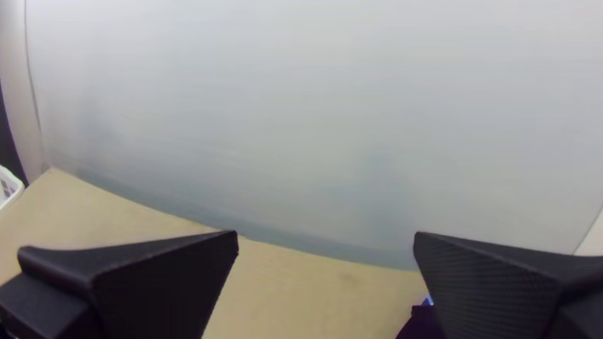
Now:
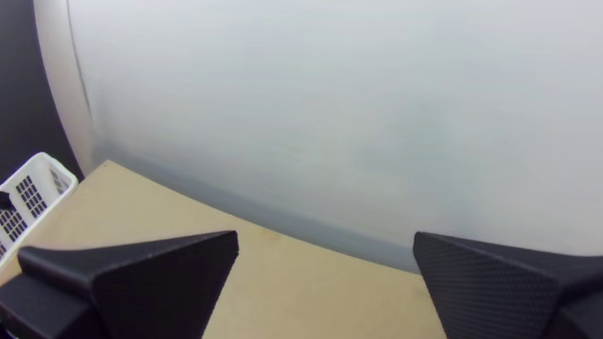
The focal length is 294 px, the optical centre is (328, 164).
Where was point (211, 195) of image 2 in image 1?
[147, 202]
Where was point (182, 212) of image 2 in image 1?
[114, 210]
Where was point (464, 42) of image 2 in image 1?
[366, 23]
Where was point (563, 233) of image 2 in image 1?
[501, 212]
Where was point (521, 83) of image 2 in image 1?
[427, 56]
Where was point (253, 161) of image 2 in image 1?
[182, 161]
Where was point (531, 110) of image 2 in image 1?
[441, 82]
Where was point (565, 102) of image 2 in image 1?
[477, 71]
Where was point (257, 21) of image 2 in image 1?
[183, 22]
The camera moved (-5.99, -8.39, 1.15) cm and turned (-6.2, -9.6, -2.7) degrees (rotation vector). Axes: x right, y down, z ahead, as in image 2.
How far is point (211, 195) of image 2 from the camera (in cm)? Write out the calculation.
Same point in image 1: (147, 202)
Lens distortion: too large to triangulate
Estimated depth ~ 80.7 cm
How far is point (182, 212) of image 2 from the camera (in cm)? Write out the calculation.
Same point in image 1: (114, 210)
Lens distortion: too large to triangulate
Estimated depth ~ 58.3 cm
